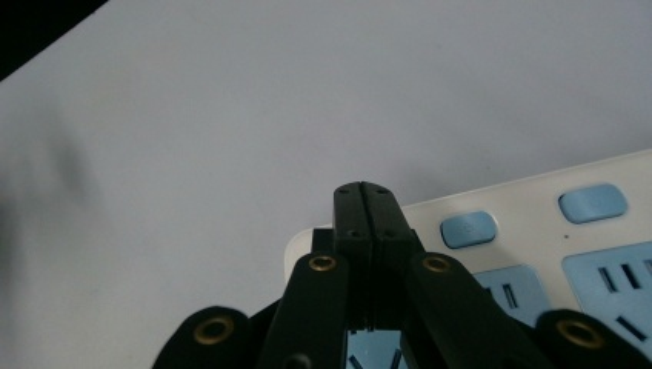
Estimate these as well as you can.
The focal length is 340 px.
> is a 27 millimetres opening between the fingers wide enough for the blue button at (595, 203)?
yes
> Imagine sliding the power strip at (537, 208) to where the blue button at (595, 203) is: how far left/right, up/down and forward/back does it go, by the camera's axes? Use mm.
17 millimetres right, 2 millimetres up, 6 millimetres back
